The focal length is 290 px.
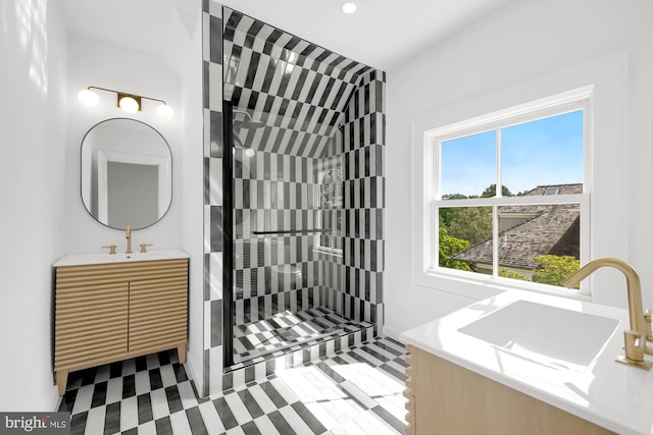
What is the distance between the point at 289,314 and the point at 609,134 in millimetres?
2517

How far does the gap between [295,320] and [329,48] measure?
2.40 metres

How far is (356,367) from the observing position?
2197mm

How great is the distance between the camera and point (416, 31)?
2.14 m

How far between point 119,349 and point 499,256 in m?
2.76

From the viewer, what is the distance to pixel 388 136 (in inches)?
107

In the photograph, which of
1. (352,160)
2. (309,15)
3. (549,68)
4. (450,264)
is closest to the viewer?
(549,68)

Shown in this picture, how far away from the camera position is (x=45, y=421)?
1.24m

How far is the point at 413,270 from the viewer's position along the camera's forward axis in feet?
8.12

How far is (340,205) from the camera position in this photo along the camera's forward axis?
298cm

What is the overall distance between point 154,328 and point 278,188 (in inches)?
56.2

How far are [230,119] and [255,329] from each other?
1.68m

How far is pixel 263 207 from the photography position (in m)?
2.45

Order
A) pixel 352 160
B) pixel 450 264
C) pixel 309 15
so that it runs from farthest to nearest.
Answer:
pixel 352 160 → pixel 450 264 → pixel 309 15

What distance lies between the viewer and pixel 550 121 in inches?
70.8

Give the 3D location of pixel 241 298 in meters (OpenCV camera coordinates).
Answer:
(-0.68, 0.65, 2.31)

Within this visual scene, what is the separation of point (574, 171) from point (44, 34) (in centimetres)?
309

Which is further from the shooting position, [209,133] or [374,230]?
[374,230]

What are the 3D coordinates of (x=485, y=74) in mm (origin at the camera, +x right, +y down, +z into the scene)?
(1089, -980, 1983)

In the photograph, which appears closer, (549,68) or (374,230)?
(549,68)

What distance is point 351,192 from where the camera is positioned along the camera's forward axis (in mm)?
2969

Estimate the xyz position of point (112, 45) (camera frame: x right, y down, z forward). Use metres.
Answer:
(-1.81, -1.46, 2.44)
